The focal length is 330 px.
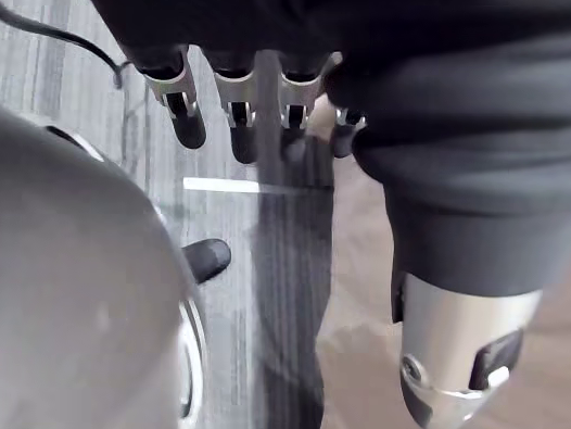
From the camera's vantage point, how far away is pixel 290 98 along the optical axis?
0.496 feet

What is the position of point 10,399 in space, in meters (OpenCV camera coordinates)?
(-0.102, 0.069, 0.131)

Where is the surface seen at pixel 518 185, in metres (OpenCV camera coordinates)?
(0.040, -0.005, 0.053)

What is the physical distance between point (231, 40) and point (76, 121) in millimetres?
658

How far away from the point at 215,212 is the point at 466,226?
602 millimetres

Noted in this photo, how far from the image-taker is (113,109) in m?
0.629

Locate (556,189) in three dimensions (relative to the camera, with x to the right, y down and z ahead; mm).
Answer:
(46, -4, 53)

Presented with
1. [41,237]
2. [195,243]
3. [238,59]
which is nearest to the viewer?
[238,59]

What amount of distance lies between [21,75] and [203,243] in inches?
17.24

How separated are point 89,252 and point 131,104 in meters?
0.538

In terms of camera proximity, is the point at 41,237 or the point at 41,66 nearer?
the point at 41,237

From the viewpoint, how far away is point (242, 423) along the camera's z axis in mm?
602

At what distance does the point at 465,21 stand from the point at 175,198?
628mm

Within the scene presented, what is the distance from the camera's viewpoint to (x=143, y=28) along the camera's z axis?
0.082m

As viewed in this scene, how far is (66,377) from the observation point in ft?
0.510

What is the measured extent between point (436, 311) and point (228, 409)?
2.083 feet

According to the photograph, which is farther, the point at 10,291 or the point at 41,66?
the point at 41,66

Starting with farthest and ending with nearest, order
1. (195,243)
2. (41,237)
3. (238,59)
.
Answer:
(195,243), (41,237), (238,59)

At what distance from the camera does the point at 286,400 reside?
61.9 centimetres

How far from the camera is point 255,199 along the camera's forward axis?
656mm

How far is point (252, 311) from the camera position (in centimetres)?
62.8

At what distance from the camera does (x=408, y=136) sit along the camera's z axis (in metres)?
0.059

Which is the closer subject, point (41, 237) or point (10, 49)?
point (41, 237)
